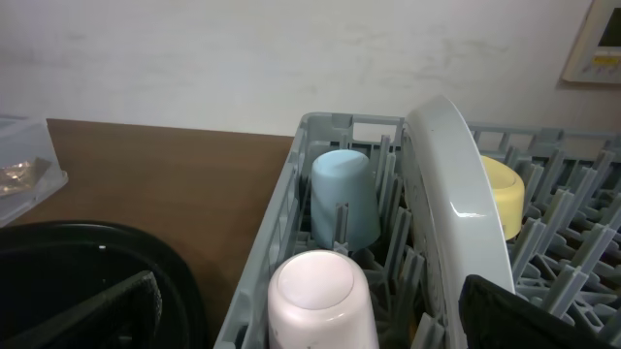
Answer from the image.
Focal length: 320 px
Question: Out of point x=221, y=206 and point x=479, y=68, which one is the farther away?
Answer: point x=479, y=68

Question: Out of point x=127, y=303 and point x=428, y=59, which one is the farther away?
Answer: point x=428, y=59

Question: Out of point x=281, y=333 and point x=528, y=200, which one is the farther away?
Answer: point x=528, y=200

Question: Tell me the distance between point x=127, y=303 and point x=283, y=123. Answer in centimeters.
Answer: 55.7 centimetres

